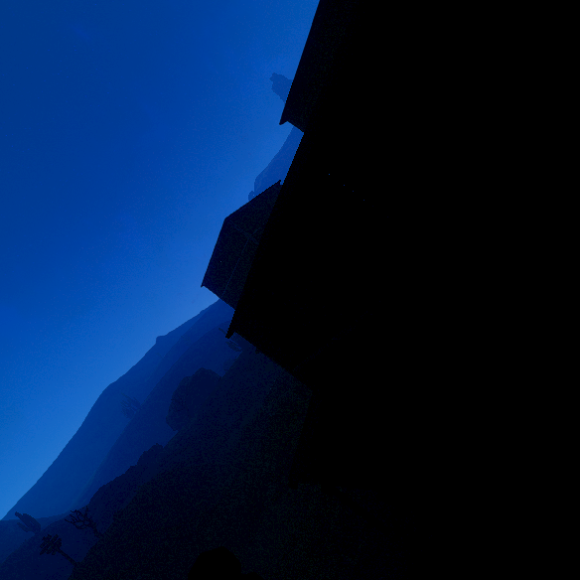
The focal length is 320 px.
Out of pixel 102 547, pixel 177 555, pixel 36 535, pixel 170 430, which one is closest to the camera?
pixel 177 555

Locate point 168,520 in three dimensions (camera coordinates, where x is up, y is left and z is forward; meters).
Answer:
(-16.15, 8.56, 22.43)

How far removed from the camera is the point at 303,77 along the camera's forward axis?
1185cm

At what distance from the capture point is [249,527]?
18342mm

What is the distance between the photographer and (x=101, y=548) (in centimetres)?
2220

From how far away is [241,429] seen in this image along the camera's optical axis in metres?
35.3

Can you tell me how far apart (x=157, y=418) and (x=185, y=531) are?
5515 centimetres

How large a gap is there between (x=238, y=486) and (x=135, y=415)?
6577 centimetres

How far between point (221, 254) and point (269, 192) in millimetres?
6938

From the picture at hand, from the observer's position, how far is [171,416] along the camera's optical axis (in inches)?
2136

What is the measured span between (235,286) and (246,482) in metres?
14.0

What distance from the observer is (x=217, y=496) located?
22839 mm

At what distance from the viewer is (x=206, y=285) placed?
28.4 meters

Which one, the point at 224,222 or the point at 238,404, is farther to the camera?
the point at 238,404

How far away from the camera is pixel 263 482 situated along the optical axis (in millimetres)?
18385

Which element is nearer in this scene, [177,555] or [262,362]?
[177,555]

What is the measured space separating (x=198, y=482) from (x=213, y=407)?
15.7m

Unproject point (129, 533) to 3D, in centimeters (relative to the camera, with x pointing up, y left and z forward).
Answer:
(-1693, 1119, 2223)

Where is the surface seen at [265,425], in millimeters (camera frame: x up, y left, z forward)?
(-10542, 1936, 24980)

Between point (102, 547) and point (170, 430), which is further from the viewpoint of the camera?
point (170, 430)

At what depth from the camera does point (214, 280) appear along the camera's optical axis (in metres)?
27.4

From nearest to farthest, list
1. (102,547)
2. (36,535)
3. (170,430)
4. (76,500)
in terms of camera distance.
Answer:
1. (102,547)
2. (36,535)
3. (170,430)
4. (76,500)

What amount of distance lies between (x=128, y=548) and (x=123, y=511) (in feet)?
21.6
